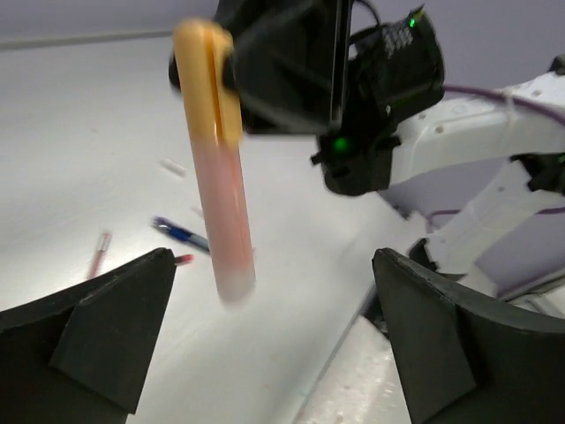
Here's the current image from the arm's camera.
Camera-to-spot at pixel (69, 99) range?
roughly 55.2 cm
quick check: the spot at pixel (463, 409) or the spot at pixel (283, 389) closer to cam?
the spot at pixel (463, 409)
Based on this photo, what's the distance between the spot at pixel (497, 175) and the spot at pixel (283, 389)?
roughly 39.0 cm
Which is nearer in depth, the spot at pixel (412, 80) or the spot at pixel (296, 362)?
the spot at pixel (412, 80)
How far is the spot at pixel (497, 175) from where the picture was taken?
roughly 43.4 cm
